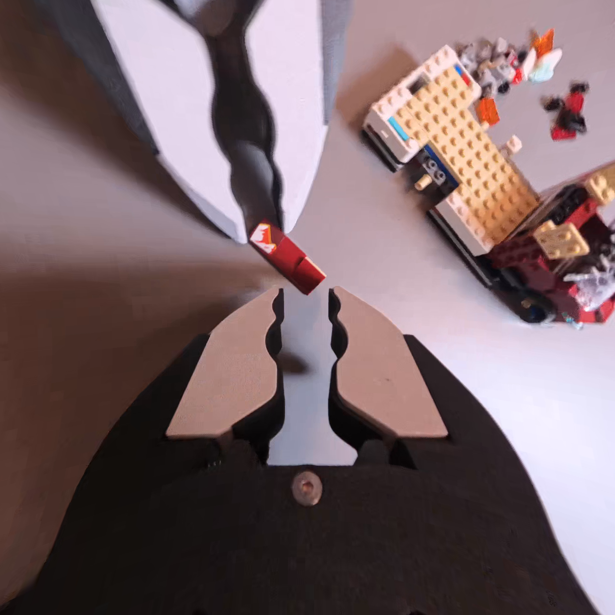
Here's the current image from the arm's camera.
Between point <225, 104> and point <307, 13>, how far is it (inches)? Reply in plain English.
Straight line: 3.2 inches.
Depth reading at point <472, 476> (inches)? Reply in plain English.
About 2.2 inches.
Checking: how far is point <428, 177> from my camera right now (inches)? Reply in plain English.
Around 6.2 inches.
